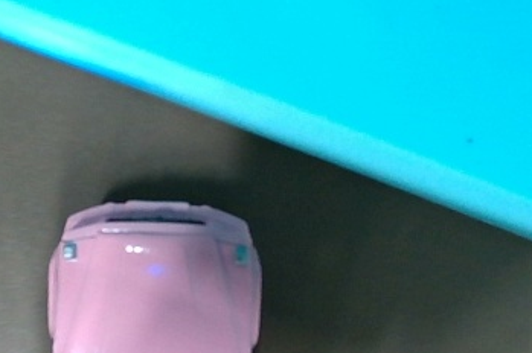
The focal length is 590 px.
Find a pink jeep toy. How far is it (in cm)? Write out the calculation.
Pixel: (153, 315)
Opposite edges: (50, 330), (256, 333)
Size in pixels = √((256 - 50)² + (333 - 330)²) = 206 px
Real size ≈ 4.8 cm
Depth = focal length · real size / size in pixels = 590 · 4.8 / 206 = 13.7 cm
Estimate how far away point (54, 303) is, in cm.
14.3
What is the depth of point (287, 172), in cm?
16.3
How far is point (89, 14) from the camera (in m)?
0.157
